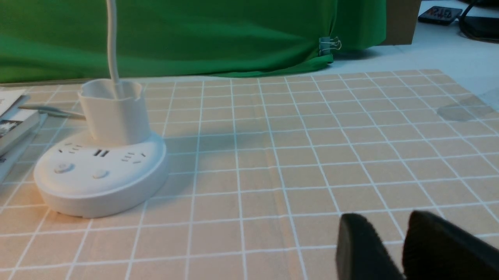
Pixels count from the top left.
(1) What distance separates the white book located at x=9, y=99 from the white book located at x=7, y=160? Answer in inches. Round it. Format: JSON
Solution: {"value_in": 3}
